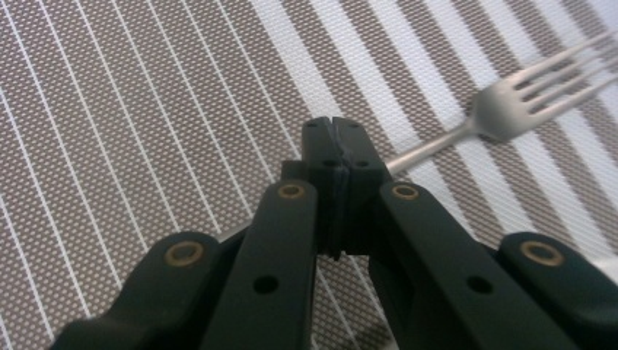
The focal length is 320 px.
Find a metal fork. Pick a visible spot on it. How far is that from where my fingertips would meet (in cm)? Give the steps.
Where the fingertips would meet: pixel (323, 161), depth ≈ 10.8 cm
Metal fork: pixel (512, 108), depth ≈ 12.9 cm
Forward = object depth - fingertip depth = 12.9 - 10.8 = 2.1 cm
Right of the fingertips ≈ 7.9 cm
Down from the fingertips ≈ -2.3 cm
Distance = √(forward² + right² + down²) = √(2.1² + 7.9² + (-2.3)²) = 8.5 cm
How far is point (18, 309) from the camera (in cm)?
10.8
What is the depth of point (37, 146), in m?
0.117
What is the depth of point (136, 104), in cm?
12.2
